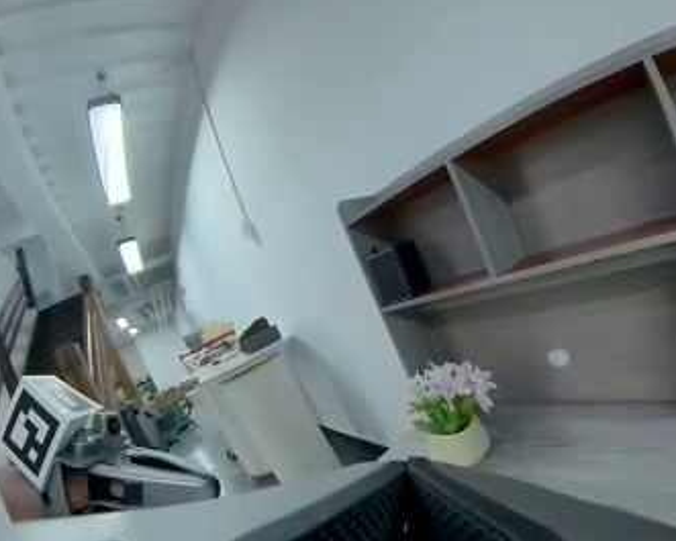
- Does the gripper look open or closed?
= It looks closed or nearly closed.
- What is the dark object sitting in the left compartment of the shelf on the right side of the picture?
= It is a black, box-shaped object that looks like a small speaker.
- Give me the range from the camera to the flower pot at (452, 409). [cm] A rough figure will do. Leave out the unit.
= 51
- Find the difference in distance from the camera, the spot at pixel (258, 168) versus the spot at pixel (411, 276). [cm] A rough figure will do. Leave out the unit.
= 76
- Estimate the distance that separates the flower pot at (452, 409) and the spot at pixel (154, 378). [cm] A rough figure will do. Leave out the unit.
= 540
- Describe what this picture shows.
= A tilted view of an indoor room shows a grey wooden shelf unit above a surface with a potted flower plant, a white wall, a cluttered white stand, hanging ceiling lights, and dark gripper parts at the bottom edge.
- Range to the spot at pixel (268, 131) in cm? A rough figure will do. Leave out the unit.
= 125
